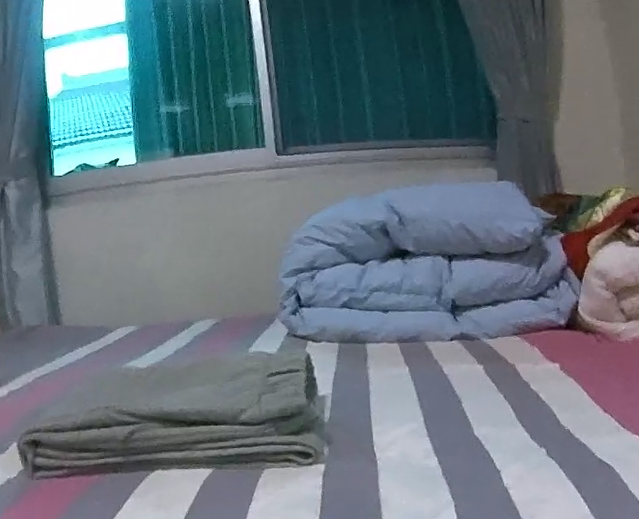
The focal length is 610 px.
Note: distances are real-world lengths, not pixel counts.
Euclidean distance the point at column 181, row 225 to the point at column 312, row 101 - 2.0 feet.
depth to the point at column 510, row 354 - 2.9 feet.
more distant of the point at column 44, row 39 / the point at column 361, row 366 - The point at column 44, row 39.
the point at column 312, row 101 depth - 6.6 feet.
the point at column 90, row 194 depth (from camera) - 6.4 feet.
range to the point at column 181, row 225 - 6.4 feet.
distance from the point at column 361, row 366 to the point at column 272, row 193 - 4.0 feet.
